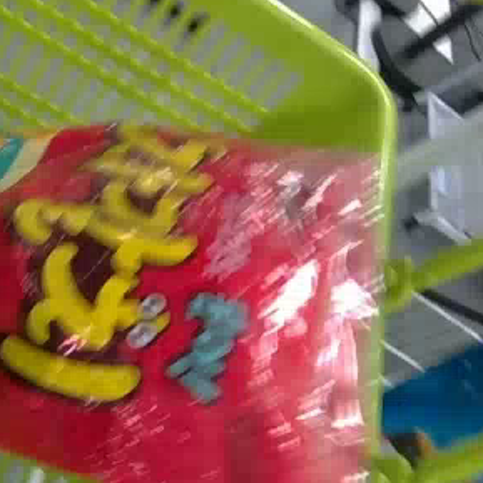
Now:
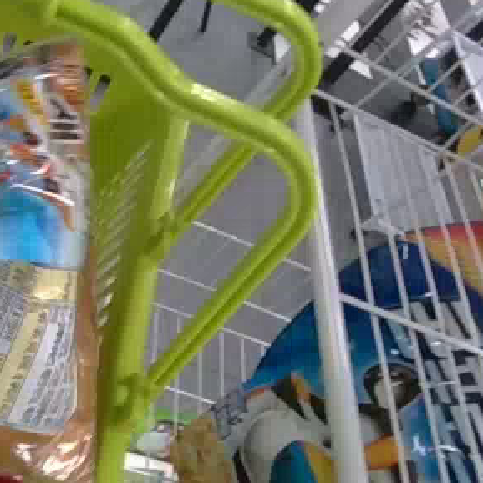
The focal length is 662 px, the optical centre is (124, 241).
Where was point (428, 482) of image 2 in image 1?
out of view
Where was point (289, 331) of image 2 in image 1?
[418, 381]
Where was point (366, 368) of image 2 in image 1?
out of view
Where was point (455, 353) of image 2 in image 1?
out of view
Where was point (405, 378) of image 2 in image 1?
out of view
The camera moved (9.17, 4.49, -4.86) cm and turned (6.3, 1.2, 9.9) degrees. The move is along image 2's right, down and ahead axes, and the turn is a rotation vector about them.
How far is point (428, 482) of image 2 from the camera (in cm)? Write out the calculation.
Match in image 1: out of view, so can't triangulate
Depth ≈ 38.4 cm
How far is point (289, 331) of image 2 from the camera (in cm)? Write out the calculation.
Match in image 1: (418, 381)
Lens distortion: small
With the camera's turn undone = (418, 381) rotated by (-6.3, -1.2, -9.9) degrees = (435, 404)
Parallax in x = 435 − 289 = 146 px
Pixels from centre = 435 − 124 = 311 px
Depth = (focal length × move right − pixels from centre × move ahead) ÷ parallax = (662 × 9.17 − 311 × (-4.86)) ÷ 146 = (6070.54 − (-1511.46)) ÷ 146 = 7582 ÷ 146 = 51.9 cm
